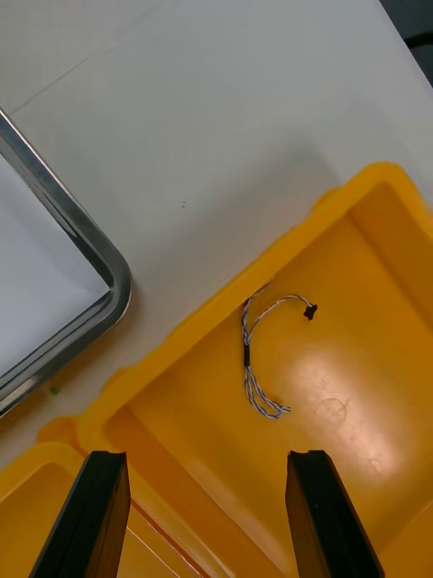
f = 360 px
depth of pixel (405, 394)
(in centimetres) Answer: Around 34.8 cm.
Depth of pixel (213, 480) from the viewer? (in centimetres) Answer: That's 32.3 cm.
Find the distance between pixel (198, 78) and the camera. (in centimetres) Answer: 30.2 cm from the camera.
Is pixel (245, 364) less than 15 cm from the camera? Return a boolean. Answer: False
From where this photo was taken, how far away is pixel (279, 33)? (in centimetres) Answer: The depth is 31.1 cm.
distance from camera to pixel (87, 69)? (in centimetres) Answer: Its depth is about 28.7 cm.
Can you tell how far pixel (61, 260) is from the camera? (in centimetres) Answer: It's roughly 29.0 cm from the lens.
